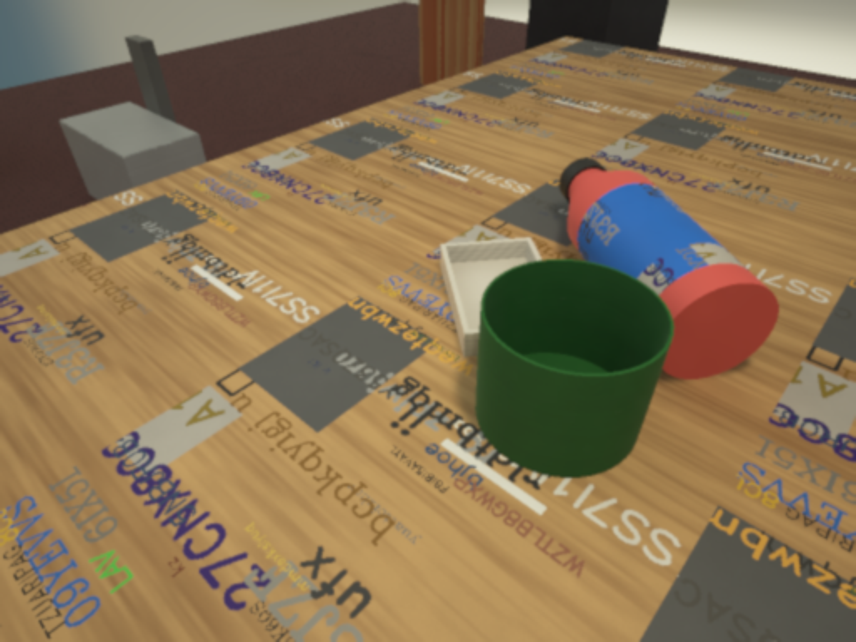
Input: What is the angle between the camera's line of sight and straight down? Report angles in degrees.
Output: 51°.
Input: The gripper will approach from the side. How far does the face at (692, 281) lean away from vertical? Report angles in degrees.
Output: 60°.
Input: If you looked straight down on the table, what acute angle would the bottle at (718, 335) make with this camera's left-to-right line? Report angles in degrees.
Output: 80°.
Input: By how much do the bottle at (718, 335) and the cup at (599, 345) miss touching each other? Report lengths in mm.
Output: 10 mm.
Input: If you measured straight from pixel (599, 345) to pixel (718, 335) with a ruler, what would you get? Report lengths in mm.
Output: 50 mm.
